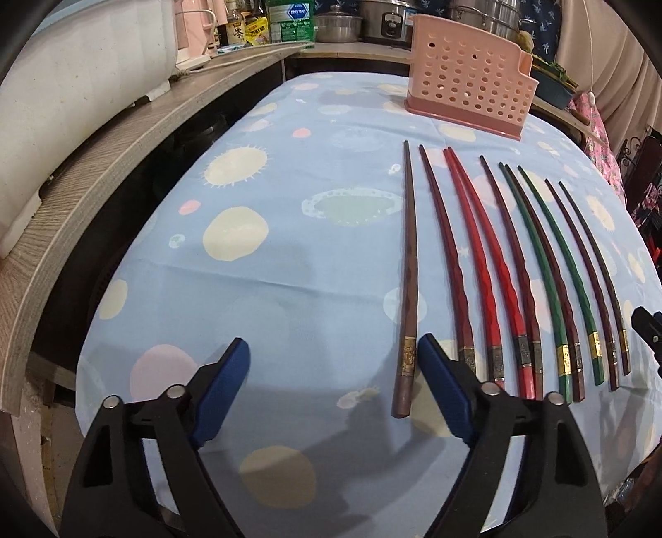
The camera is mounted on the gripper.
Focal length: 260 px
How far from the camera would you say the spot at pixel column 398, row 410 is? Roughly 0.099 meters.
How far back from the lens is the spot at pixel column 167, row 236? Roughly 0.165 meters.
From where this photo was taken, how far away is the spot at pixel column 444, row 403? Roughly 0.079 meters.
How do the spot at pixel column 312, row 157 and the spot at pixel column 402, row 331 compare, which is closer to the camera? The spot at pixel column 402, row 331.
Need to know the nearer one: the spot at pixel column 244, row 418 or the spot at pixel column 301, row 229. The spot at pixel column 244, row 418.
